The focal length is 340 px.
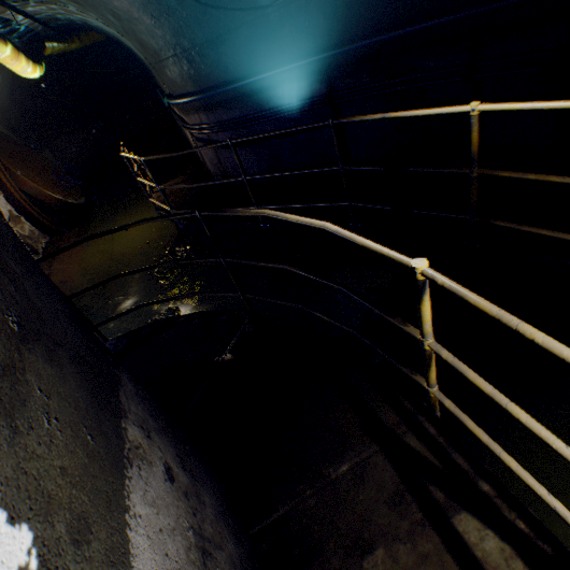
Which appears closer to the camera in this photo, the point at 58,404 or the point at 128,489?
the point at 58,404

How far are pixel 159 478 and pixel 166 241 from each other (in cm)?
746

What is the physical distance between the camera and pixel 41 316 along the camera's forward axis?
1.05 m

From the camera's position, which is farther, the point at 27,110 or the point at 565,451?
the point at 27,110

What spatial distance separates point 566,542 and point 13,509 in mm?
3256

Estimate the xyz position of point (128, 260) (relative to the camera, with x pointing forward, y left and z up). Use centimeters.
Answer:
(800, 376, 57)

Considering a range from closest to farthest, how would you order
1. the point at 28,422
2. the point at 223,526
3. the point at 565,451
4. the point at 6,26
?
the point at 28,422
the point at 565,451
the point at 223,526
the point at 6,26

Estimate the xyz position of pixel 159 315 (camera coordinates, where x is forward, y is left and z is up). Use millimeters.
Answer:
(5567, 2090, -511)

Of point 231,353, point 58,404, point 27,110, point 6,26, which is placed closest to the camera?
point 58,404

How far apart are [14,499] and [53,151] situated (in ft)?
48.6

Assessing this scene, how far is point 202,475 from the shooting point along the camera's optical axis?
1881 millimetres

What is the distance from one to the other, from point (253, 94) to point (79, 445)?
537 cm

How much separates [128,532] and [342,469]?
1.56 meters

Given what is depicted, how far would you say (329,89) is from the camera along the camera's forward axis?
4713mm

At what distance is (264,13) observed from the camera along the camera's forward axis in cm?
432

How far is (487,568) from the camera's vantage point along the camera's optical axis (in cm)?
169

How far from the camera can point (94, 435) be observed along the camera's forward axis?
1.01 m

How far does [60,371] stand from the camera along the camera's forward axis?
3.27ft

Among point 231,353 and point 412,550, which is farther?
point 231,353

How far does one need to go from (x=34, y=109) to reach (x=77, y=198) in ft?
16.3

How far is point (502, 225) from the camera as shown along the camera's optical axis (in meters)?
3.07

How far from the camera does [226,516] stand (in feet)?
6.07

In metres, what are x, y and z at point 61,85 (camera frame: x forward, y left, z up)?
(12.57, 8.48, 7.54)
